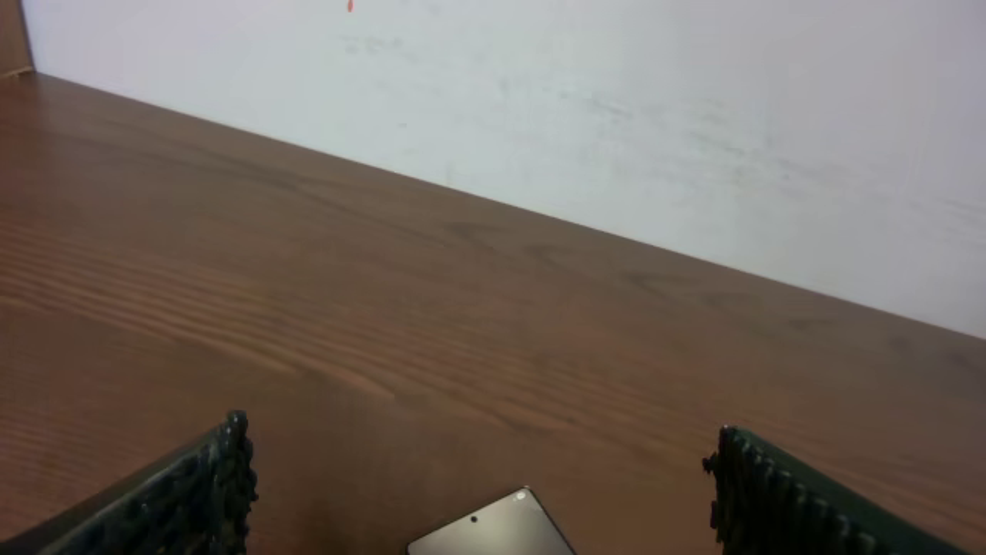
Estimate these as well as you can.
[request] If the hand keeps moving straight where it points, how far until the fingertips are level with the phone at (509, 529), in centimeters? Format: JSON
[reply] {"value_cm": 9.9}
